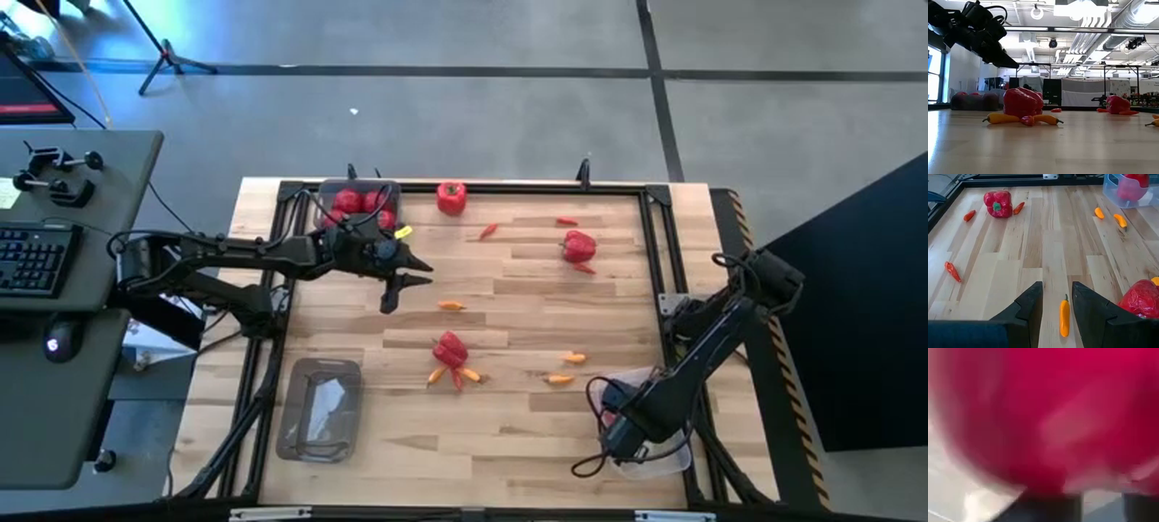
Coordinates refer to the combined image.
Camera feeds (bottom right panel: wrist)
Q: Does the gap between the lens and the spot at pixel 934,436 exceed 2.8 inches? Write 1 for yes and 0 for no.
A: 1
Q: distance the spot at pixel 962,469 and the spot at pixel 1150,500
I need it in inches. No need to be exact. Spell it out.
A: four inches
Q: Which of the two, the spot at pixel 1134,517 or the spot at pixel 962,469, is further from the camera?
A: the spot at pixel 962,469
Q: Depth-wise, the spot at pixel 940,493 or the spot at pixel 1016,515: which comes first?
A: the spot at pixel 1016,515
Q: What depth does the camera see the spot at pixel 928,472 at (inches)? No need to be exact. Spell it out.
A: six inches
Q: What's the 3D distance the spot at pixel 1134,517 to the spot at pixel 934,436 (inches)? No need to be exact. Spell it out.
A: four inches
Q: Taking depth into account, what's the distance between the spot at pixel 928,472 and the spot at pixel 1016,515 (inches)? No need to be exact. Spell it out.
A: four inches
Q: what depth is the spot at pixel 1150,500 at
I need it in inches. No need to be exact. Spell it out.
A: three inches
